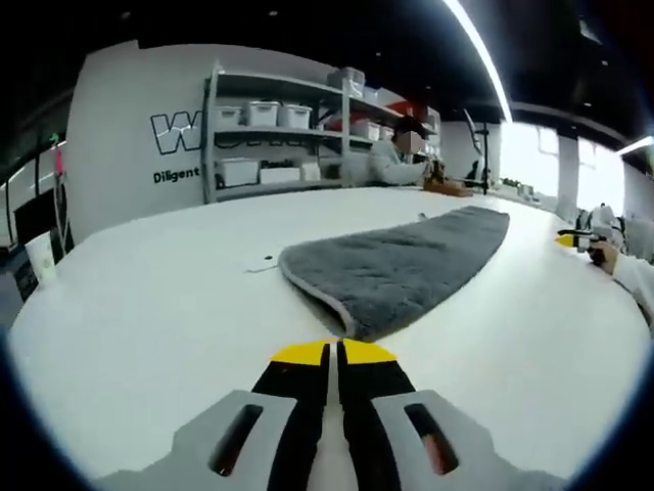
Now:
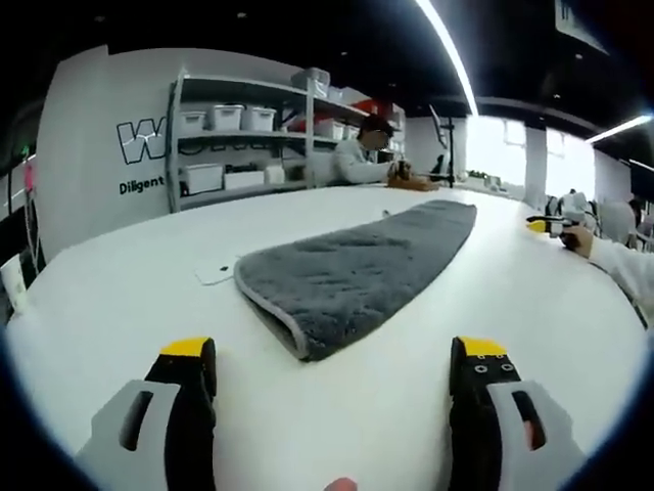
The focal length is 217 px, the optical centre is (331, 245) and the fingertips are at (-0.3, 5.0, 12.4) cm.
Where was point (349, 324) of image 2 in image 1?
[394, 313]
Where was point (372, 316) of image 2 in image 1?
[414, 308]
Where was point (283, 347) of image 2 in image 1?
[329, 331]
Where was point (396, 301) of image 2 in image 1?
[435, 297]
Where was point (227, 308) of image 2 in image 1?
[273, 294]
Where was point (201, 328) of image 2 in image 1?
[249, 314]
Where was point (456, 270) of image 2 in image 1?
[489, 275]
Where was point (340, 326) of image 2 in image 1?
[386, 314]
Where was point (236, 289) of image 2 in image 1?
[282, 278]
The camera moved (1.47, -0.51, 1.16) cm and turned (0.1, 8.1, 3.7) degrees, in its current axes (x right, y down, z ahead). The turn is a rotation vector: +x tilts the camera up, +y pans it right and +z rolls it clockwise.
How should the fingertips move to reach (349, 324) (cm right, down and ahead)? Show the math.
Same point in image 1: (394, 313)
Lens distortion: too large to triangulate
Estimated depth ≈ 13.4 cm
Right of the camera ≈ 1.2 cm
Down from the camera ≈ 5.1 cm
From the fingertips = (right, down, depth) - fingertips = (1.2, 5.1, 13.4) - (-0.3, 5.0, 12.4) = (1.5, 0.1, 1.0) cm
Between the fingers? maybe
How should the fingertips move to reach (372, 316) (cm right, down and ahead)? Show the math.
Same point in image 1: (414, 308)
Lens distortion: too large to triangulate
Estimated depth ≈ 14.6 cm
Right of the camera ≈ 2.9 cm
Down from the camera ≈ 5.0 cm
From the fingertips = (right, down, depth) - fingertips = (2.9, 5.0, 14.6) - (-0.3, 5.0, 12.4) = (3.2, 0.0, 2.2) cm
Between the fingers? no
